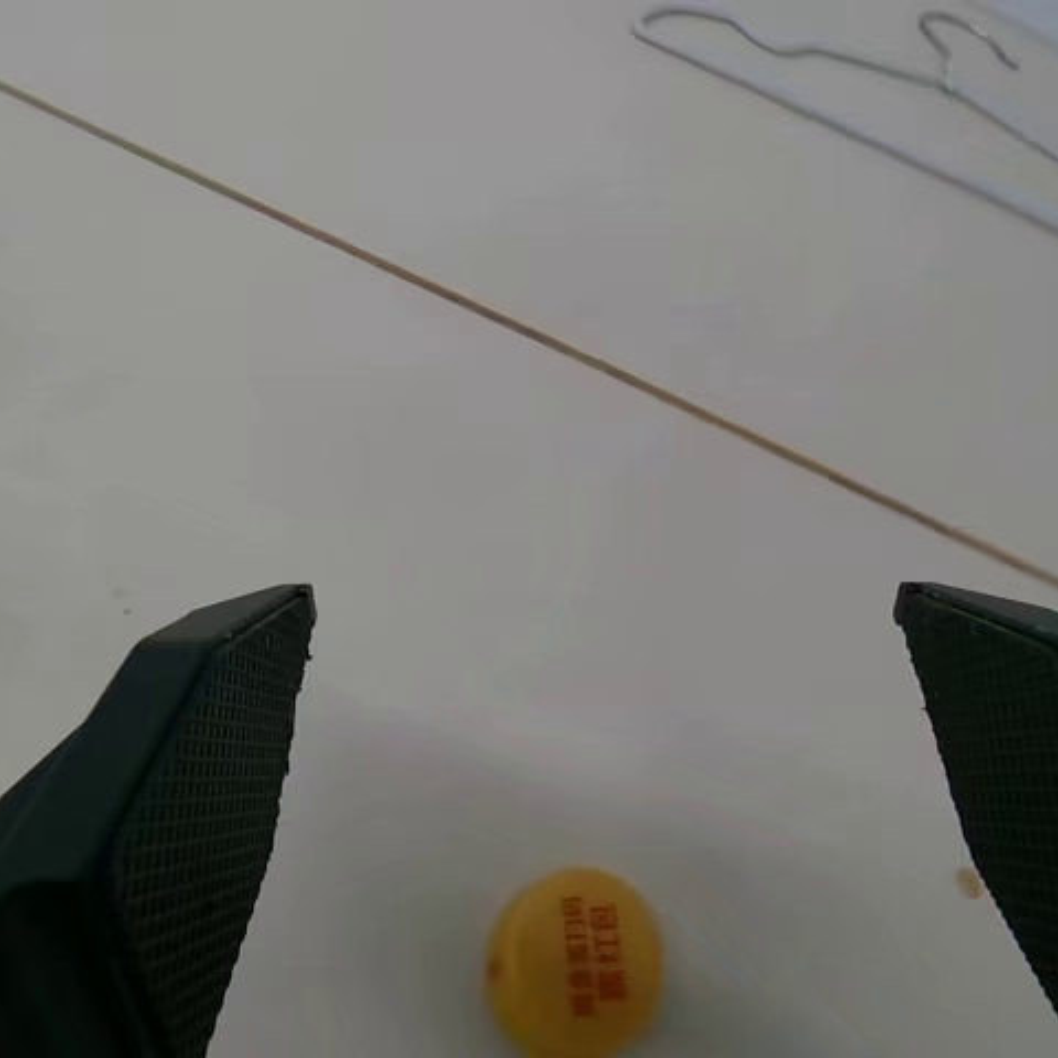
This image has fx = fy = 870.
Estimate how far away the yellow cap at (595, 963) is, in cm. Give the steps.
Physical size ≈ 2.7 cm
Opposite edges: (488, 963), (660, 963)
Size in pixels = 660 − 488 = 172 px
Depth = focal length × physical size ÷ size in pixels = 870 × 2.7 ÷ 172 = 13.7 cm
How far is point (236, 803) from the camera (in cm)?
7.6
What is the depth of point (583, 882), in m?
0.137
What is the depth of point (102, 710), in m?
0.068
